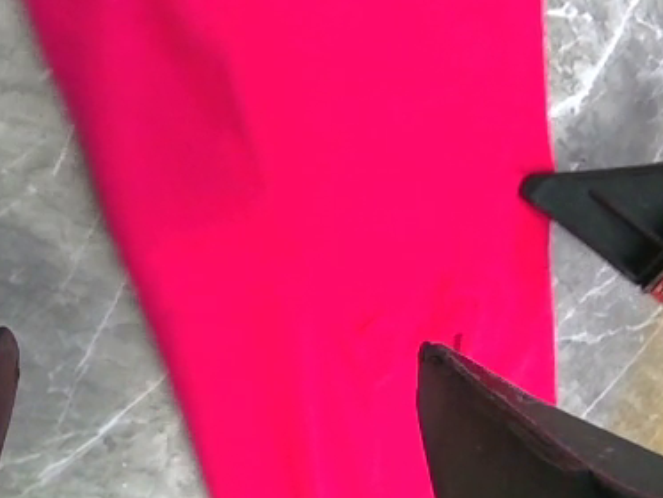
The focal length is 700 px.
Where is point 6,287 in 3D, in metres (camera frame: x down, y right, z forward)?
(0.014, -0.118, 0.241)

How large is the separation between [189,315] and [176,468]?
7.9 cm

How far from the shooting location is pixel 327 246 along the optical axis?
1.073 ft

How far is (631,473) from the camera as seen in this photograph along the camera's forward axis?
0.275ft

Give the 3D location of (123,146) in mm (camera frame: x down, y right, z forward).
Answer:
(-38, -77, 252)

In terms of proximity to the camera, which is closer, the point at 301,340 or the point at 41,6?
the point at 41,6

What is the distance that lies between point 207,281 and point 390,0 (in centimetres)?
14.6

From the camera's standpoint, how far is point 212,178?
27.9cm

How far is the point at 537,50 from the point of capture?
0.390m

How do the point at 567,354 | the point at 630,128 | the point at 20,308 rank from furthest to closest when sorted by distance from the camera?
the point at 567,354, the point at 630,128, the point at 20,308

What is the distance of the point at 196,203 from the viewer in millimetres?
277

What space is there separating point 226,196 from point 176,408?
9.9 cm

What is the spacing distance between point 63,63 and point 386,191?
0.167m

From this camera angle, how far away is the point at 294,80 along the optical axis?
0.289 metres

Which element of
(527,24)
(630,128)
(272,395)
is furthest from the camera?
(630,128)

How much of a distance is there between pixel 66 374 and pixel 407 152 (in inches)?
7.47

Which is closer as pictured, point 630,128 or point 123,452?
point 123,452

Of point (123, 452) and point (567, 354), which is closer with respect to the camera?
point (123, 452)

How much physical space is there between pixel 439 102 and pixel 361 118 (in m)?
0.051

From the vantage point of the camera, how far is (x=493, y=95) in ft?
1.227

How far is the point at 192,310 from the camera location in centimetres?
29.1

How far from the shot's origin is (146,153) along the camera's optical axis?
0.259 meters

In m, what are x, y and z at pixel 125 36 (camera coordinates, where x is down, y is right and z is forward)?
(-0.075, -0.073, 0.240)
